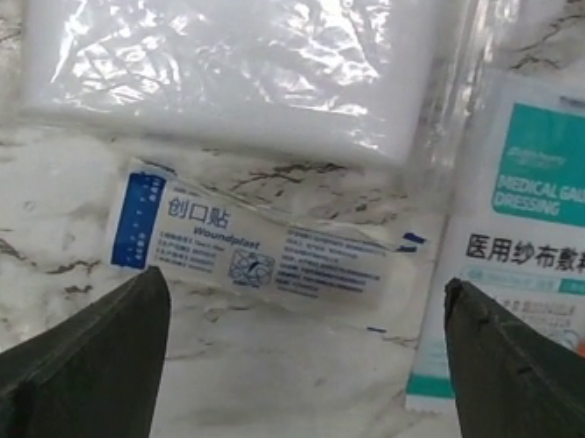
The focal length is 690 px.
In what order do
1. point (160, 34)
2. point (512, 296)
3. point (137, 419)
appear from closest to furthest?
point (137, 419) < point (160, 34) < point (512, 296)

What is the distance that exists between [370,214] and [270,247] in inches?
1.26

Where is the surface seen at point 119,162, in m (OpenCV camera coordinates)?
(-0.045, -0.015, 0.182)

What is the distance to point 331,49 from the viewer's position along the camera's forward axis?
0.527 ft

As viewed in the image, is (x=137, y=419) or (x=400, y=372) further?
(x=400, y=372)

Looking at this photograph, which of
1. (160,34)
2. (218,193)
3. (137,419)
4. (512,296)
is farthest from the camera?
(512,296)

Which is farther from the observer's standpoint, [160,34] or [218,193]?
[218,193]

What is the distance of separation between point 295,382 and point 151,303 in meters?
0.074

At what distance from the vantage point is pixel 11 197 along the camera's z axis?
0.592 ft

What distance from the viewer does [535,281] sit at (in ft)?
0.670

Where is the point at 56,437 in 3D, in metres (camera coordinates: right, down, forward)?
(-0.032, 0.030, 0.095)

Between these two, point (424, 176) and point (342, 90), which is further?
point (424, 176)

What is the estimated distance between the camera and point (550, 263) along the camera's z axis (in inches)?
8.02

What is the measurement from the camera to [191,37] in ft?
0.515

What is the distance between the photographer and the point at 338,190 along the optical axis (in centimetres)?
19.2

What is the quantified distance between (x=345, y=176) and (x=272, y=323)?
47mm

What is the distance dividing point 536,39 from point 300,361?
11.5 cm

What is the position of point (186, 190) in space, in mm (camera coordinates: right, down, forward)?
(-27, -8, 179)

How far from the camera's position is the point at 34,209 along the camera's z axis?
18.2 centimetres

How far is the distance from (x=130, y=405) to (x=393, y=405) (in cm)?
10.4

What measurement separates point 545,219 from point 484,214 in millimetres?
20

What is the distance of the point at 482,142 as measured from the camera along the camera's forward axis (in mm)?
193

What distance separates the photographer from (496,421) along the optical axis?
101 mm
